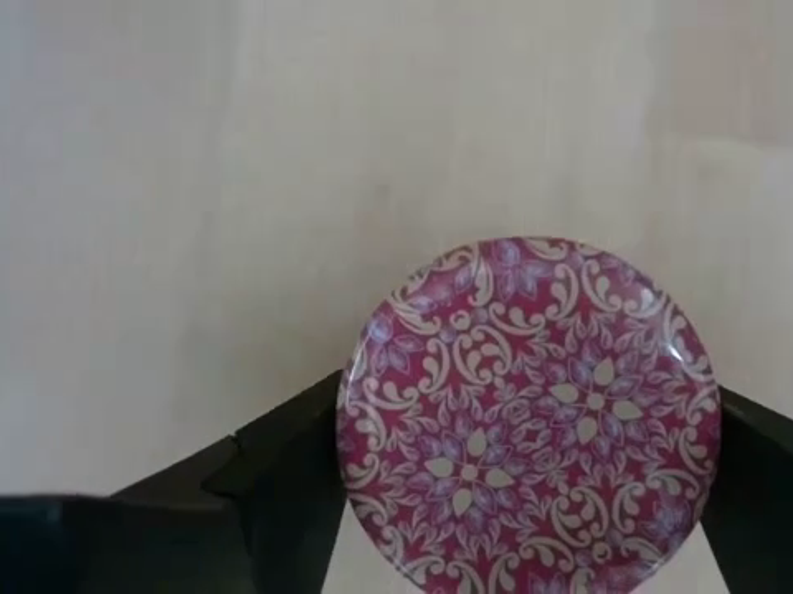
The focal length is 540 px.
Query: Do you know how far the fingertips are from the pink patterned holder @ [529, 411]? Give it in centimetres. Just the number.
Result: 2.8
